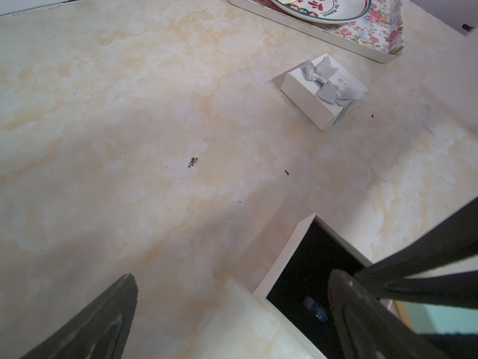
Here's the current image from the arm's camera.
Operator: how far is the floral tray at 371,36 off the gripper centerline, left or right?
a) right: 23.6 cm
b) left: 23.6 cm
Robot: a)
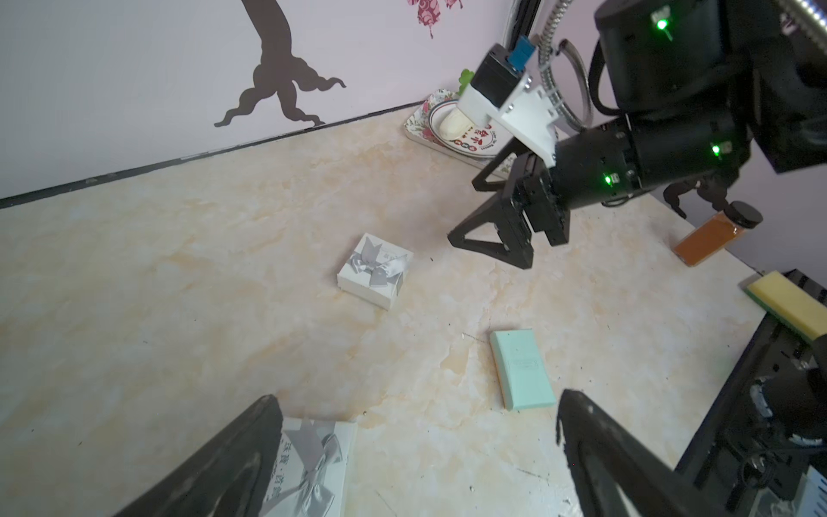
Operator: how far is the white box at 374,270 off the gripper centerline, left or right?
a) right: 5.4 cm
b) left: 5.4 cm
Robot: b)
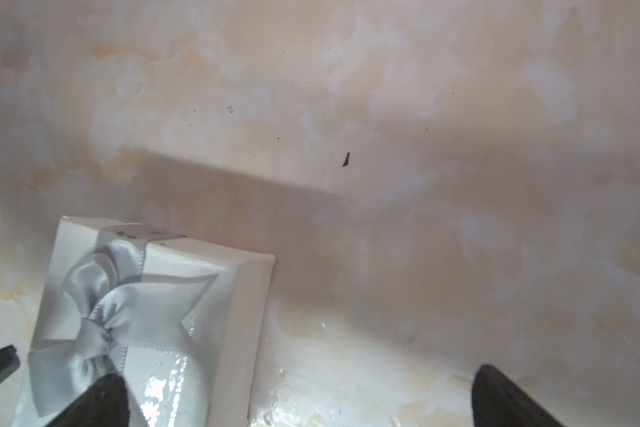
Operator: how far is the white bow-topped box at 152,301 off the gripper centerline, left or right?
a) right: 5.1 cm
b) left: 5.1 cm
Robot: b)
